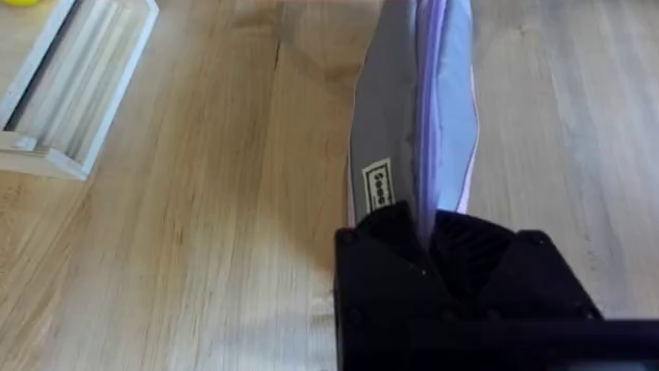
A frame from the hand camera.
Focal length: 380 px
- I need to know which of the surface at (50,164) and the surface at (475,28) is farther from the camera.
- The surface at (475,28).
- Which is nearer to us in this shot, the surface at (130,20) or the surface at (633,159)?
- The surface at (633,159).
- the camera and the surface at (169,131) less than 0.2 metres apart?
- Nope.
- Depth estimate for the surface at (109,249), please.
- 0.283 metres.
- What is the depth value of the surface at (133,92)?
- 0.337 metres.
